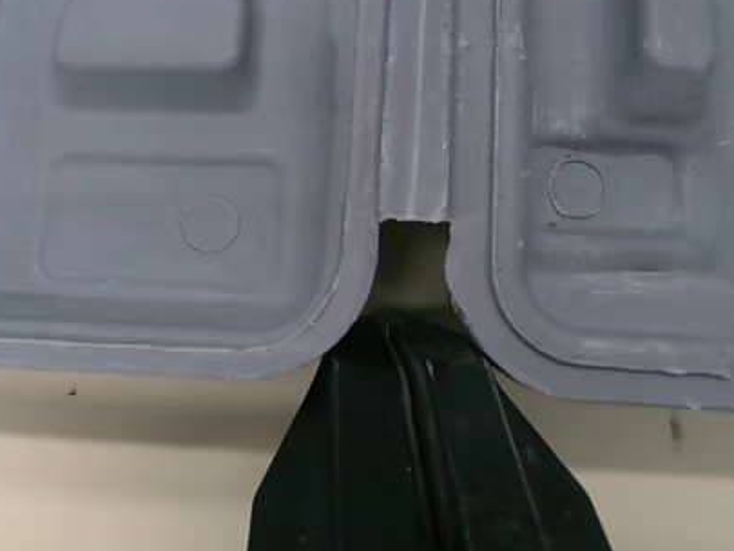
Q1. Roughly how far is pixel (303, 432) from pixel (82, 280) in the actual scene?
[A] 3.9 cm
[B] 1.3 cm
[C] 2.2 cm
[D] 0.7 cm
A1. [A]

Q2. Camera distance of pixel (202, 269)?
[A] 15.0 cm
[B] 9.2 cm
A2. [B]

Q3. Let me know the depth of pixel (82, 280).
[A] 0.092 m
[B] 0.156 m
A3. [A]

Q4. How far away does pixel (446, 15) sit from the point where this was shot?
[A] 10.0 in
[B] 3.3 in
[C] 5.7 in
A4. [B]

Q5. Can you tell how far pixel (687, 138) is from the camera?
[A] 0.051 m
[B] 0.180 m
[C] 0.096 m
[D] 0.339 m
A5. [C]

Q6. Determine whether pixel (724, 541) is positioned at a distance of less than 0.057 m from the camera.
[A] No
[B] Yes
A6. [A]

